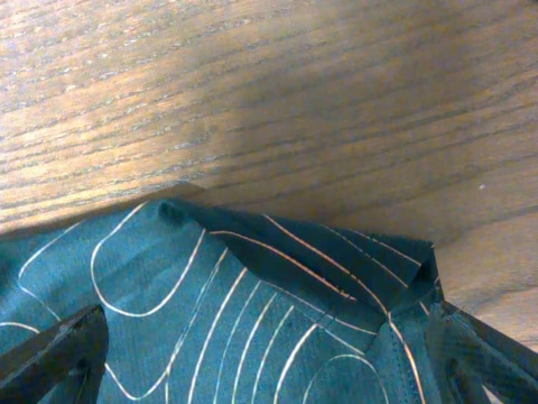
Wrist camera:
Operator: From fingertips to the patterned cloth seen at (268, 308), what's the distance? Reply in plain English.
Robot: About 4.5 centimeters from the patterned cloth seen at (268, 308).
